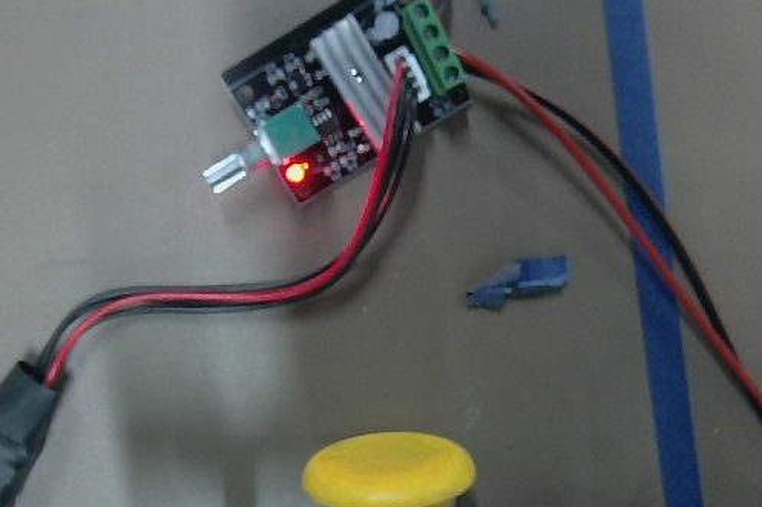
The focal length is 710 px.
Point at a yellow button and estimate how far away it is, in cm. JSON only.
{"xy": [376, 472], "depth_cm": 15.2}
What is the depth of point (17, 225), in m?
0.172
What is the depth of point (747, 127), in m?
0.179
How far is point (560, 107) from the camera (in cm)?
17.2
